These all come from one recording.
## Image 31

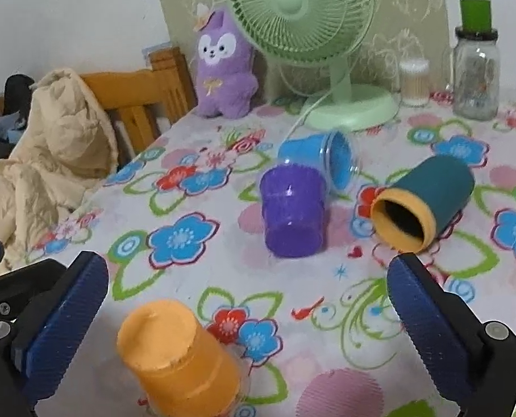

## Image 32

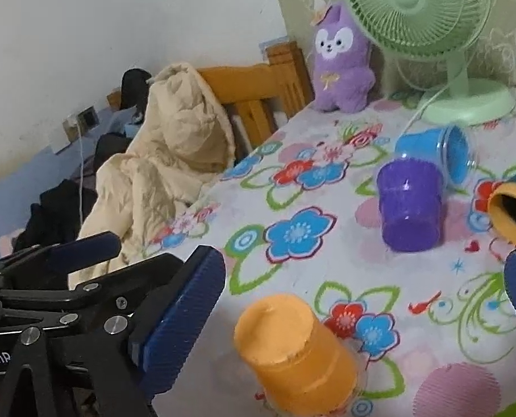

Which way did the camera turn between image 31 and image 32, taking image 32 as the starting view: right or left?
right
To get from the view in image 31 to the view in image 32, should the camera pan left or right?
left
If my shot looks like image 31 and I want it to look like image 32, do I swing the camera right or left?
left
